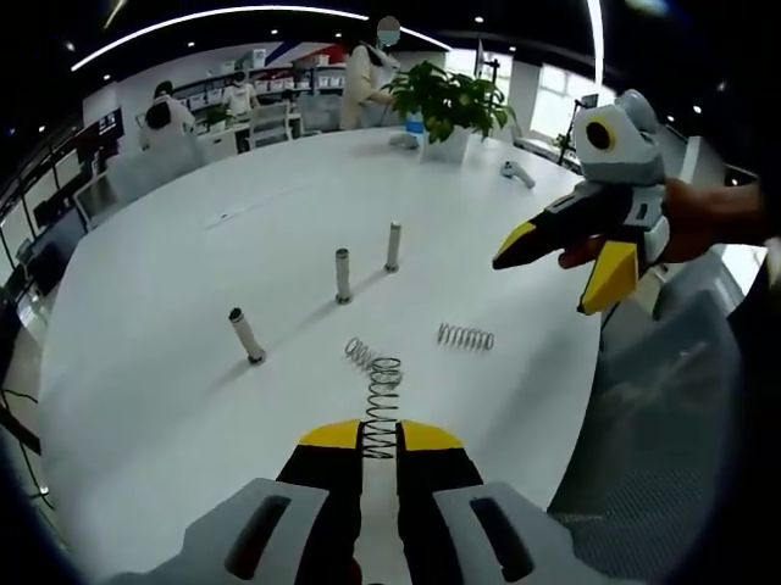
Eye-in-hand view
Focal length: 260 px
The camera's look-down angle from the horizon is 43 degrees.
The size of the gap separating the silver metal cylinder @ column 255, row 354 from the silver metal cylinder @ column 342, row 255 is 88 millimetres.
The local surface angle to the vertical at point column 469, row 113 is 23 degrees.
